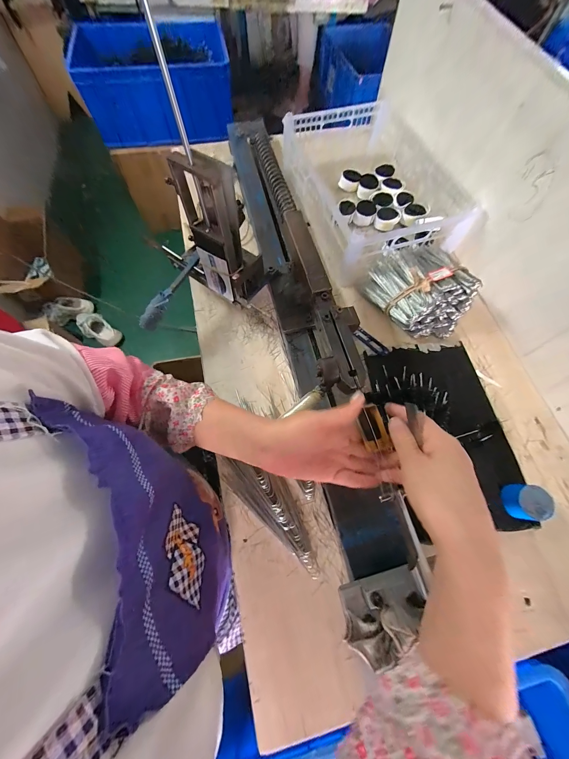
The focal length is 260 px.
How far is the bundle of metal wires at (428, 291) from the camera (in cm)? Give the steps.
Edges: (376, 261), (457, 325)
Actual size ≈ 20.3 cm
Size in pixels = √((457 - 376)² + (325 - 261)²) = 103 px
Distance = focal length · actual size / size in pixels = 260 · 20.3 / 103 = 51.2 cm
